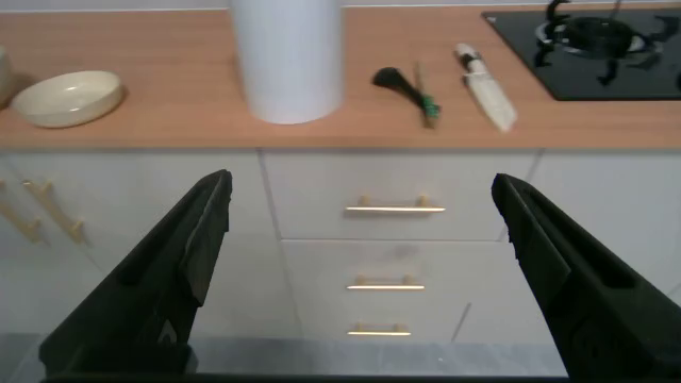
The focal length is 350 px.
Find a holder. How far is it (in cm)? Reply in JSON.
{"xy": [287, 53], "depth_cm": 36.0}
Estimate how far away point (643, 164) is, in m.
0.428
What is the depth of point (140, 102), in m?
0.456
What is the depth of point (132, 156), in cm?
44.4
